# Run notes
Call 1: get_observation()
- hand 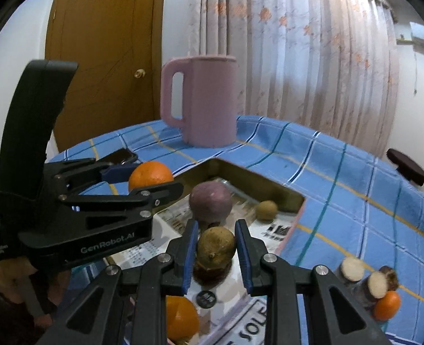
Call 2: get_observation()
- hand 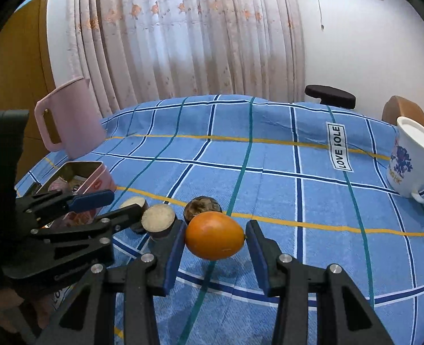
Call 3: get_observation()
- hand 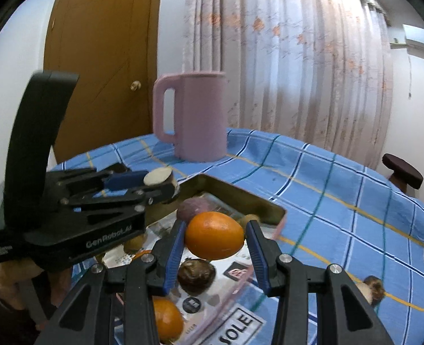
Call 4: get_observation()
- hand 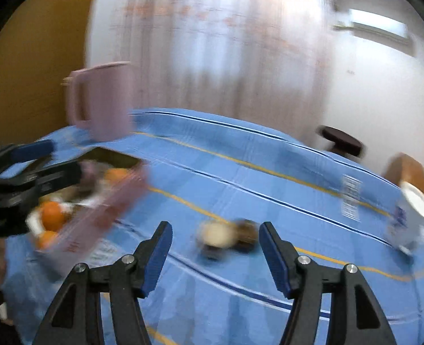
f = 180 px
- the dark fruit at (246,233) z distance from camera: 7 inches
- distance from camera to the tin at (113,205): 7 inches
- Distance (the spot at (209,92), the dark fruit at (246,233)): 48 inches
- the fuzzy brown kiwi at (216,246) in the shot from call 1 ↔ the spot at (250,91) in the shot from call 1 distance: 42 inches
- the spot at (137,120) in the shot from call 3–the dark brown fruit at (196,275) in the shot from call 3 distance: 41 inches
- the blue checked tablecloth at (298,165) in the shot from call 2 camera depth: 9 inches
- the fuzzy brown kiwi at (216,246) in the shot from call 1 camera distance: 4 inches
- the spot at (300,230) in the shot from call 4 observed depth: 8 inches
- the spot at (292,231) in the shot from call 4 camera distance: 8 inches
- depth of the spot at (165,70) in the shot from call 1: 12 inches
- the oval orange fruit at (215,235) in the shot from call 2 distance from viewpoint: 4 inches
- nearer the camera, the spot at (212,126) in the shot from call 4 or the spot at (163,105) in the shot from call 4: The spot at (212,126) in the shot from call 4
